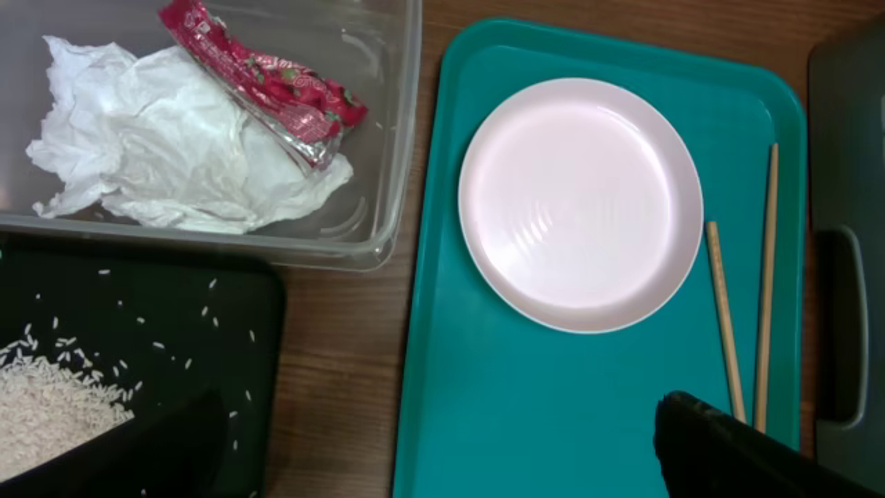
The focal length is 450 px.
The lateral correction needed for the white tissue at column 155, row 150 is to the left.
The fingertips will meet the red wrapper after a gripper-frame move of 0.092 metres left, 0.031 metres up and 0.228 metres forward.
Straight-line range from the fingertips to the teal tray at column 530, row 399: 0.251 metres.
Looking down the gripper's axis, the fingertips are behind the white tissue by 0.207 metres.
